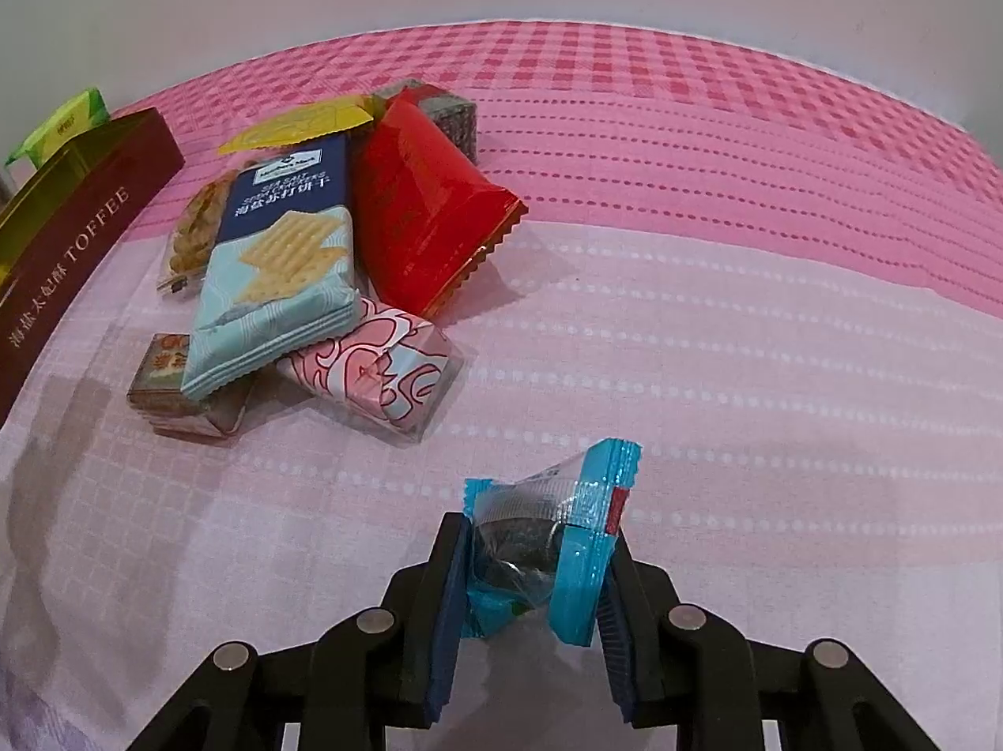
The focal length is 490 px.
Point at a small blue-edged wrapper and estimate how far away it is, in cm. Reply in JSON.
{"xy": [555, 539], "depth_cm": 9.8}
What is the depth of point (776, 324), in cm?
16.2
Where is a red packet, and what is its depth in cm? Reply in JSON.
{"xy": [428, 215], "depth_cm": 14.7}
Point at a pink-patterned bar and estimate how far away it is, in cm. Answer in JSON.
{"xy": [381, 373], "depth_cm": 12.8}
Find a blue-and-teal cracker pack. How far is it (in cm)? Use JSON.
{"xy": [278, 271], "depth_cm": 12.6}
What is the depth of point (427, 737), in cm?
10.2
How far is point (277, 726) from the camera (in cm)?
6.1
